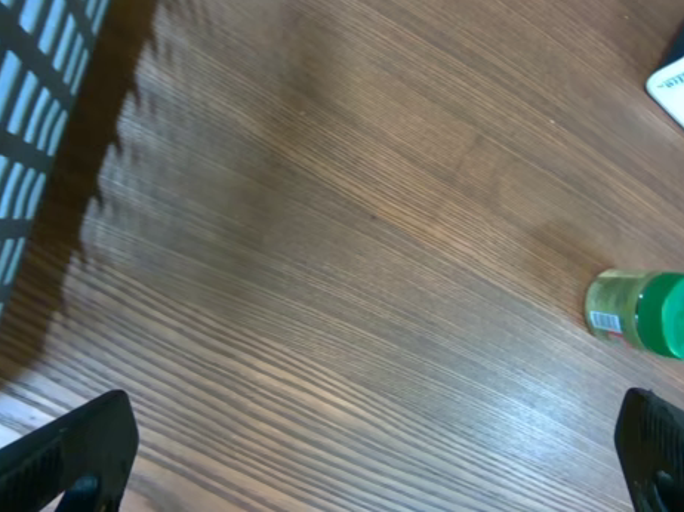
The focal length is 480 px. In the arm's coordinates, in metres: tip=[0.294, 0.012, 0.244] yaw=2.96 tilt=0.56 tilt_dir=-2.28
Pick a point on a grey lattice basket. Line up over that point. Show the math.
Grey lattice basket: pixel (0, 33)
Spot straight below the gripper: (267, 299)
Gap right in the image: about -0.104 m
Gap up in the image: about 0.107 m
Image right, in the arm's axes = (cos(yaw), sin(yaw)) = (cos(2.96), sin(2.96)) = (-0.984, 0.181)
Image up, in the arm's axes = (-sin(yaw), cos(yaw)) = (-0.181, -0.984)
Move = gap right * image right + gap up * image up = -0.104 * (-0.984, 0.181) + 0.107 * (-0.181, -0.984) = (0.083, -0.124) m
Target = tip + move = (0.294, 0.012) + (0.083, -0.124) = (0.377, -0.112) m
Length of the move = sqrt(0.083^2 + (-0.124)^2) = 0.149 m
Lined up before moving (within 0.02 m)? 0.149 >= 0.02, so no
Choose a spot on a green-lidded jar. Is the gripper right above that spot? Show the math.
Green-lidded jar: pixel (655, 311)
Spot straight below the gripper: (267, 299)
Gap right in the image: about 0.272 m
Gap up in the image: about -0.006 m
Image right, in the arm's axes = (cos(yaw), sin(yaw)) = (cos(2.96), sin(2.96)) = (-0.984, 0.181)
Image up, in the arm's axes = (-sin(yaw), cos(yaw)) = (-0.181, -0.984)
Move = gap right * image right + gap up * image up = 0.272 * (-0.984, 0.181) + (-0.006) * (-0.181, -0.984) = (-0.267, 0.055) m
Target = tip + move = (0.294, 0.012) + (-0.267, 0.055) = (0.027, 0.067) m
Length of the move = sqrt((-0.267)^2 + 0.055^2) = 0.273 m
Lined up (within 0.02 m)? 0.273 >= 0.02, so no
